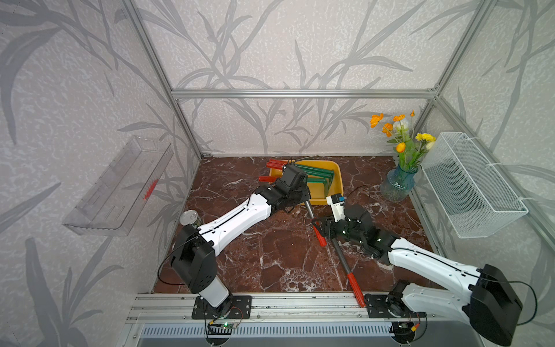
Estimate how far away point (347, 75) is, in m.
0.927
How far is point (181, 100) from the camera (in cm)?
99.5
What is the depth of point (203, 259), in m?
0.416
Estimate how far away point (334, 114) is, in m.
1.078
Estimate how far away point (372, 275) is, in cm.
82.4
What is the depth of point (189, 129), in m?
1.103
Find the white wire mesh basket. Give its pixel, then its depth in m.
(450, 173), 0.991 m
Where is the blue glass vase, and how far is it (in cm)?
(401, 177), 93.2 cm
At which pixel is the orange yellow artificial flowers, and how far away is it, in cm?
(409, 148), 89.1 cm
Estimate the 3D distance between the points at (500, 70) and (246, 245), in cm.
110.3
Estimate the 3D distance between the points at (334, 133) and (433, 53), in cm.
52.9
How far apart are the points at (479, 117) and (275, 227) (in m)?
0.899
